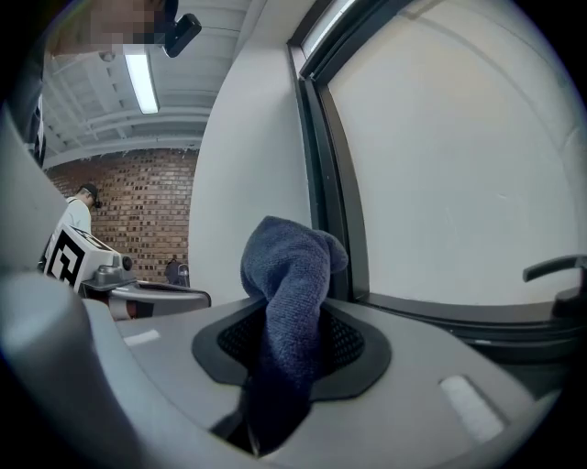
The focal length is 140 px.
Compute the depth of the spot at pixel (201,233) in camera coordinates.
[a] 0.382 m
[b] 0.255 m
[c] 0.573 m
b

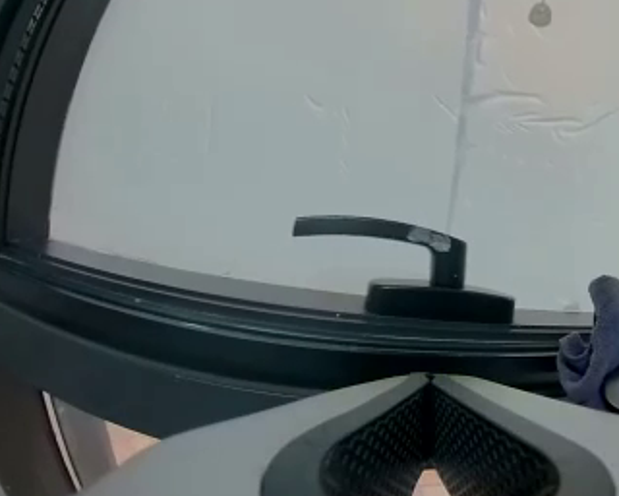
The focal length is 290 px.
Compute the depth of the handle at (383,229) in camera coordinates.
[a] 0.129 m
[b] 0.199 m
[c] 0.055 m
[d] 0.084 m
b

